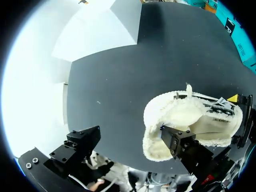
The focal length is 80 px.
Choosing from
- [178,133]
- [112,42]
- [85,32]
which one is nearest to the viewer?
[178,133]

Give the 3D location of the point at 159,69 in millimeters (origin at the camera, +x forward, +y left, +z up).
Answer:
(188, -71, 70)

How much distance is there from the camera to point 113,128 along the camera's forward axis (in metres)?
0.24

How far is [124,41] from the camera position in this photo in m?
0.20

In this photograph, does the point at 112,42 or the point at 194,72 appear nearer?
the point at 194,72

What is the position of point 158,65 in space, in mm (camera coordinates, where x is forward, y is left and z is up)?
(189, -71, 80)

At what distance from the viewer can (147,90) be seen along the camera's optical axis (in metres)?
0.20

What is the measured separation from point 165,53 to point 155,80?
0.255 ft

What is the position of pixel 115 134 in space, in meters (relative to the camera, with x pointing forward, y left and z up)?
(0.235, 0.043, -0.110)

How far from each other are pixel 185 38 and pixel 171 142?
10.02 inches

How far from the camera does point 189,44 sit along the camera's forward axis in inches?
5.93

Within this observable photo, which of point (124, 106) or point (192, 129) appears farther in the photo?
point (124, 106)

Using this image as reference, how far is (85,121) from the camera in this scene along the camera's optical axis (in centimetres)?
29.5

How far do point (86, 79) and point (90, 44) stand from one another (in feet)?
0.45

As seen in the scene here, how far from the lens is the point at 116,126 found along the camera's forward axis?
234mm

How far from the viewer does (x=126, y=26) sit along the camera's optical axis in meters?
0.14

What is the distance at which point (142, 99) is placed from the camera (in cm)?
20.5

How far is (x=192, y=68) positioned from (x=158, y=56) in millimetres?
92

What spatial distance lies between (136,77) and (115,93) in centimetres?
7.4

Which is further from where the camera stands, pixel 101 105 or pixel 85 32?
pixel 101 105

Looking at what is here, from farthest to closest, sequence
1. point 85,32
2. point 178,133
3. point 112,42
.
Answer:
point 112,42
point 85,32
point 178,133

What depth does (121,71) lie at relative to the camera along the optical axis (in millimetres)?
231

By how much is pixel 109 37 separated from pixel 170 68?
0.17 m
